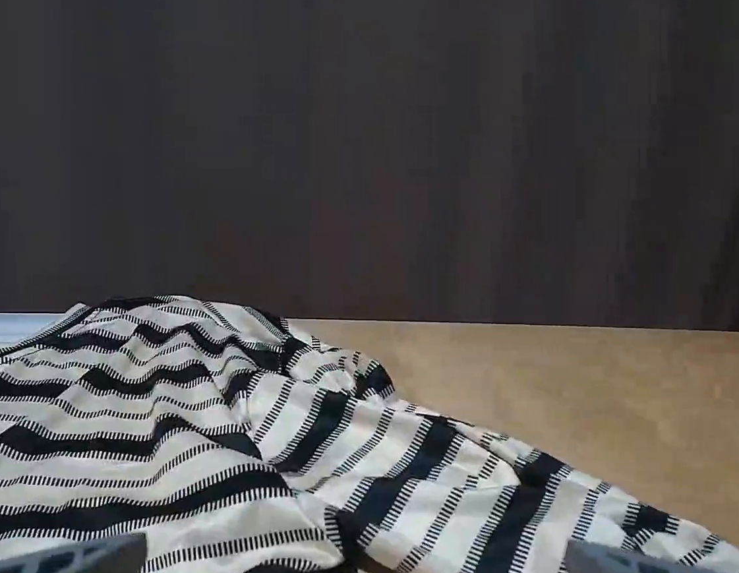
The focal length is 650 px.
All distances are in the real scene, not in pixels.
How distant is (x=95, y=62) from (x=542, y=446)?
2.827 feet

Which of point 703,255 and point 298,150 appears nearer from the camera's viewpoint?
point 298,150

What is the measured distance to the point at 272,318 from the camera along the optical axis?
16.86 inches

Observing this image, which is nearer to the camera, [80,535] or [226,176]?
[80,535]

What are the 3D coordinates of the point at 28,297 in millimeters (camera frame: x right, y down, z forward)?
(-569, 11, 1035)

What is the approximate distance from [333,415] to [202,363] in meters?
0.087

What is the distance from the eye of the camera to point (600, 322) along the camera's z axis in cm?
115.9

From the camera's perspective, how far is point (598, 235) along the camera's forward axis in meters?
1.090

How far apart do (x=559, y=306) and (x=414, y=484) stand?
0.927 meters

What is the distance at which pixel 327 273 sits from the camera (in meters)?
1.088

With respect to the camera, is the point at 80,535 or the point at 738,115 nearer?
the point at 80,535

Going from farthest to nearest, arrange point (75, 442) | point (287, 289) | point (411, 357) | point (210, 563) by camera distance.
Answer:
point (287, 289)
point (411, 357)
point (75, 442)
point (210, 563)

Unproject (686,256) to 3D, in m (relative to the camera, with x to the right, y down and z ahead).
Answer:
(0.558, -0.059, 1.116)

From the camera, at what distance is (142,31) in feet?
2.988

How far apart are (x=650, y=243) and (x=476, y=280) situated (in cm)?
30.6

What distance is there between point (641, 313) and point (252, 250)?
702 millimetres

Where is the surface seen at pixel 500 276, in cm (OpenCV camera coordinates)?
(22.6, -2.1, 111.1)

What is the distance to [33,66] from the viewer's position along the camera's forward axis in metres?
0.904

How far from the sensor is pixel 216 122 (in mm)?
974

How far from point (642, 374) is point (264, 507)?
0.286m

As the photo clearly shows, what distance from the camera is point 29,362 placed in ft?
1.195

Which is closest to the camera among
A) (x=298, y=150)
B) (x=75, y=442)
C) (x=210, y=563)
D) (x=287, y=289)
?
(x=210, y=563)

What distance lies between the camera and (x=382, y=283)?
3.622 ft
